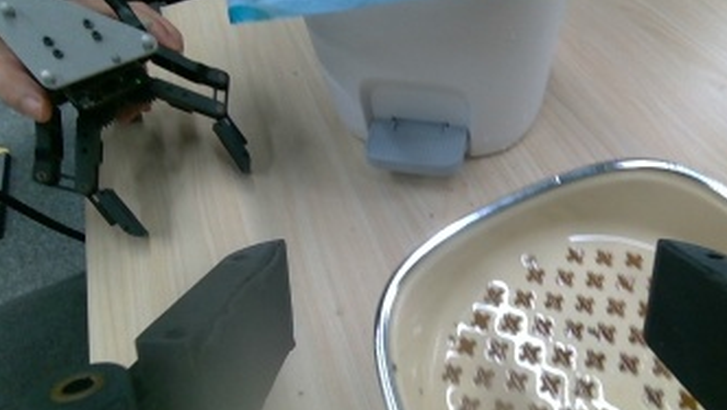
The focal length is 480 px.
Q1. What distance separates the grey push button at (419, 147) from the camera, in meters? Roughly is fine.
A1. 0.32 m

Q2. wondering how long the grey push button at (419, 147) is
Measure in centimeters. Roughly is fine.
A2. 7 cm

